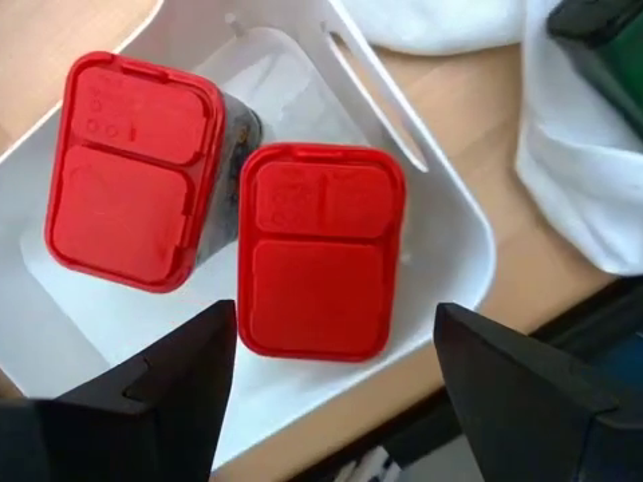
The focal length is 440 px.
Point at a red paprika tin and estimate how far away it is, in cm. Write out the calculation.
Position in the image: (322, 192)
Endpoints: (313, 357), (326, 145)
Size in the image = √((326 − 313)² + (357 − 145)²) = 212 px
Real size ≈ 6.4 cm
Distance from the camera = focal length × real size / size in the image = 440 × 6.4 / 212 = 13.3 cm
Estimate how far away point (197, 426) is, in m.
0.07
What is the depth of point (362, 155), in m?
0.12
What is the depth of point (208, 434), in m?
0.08
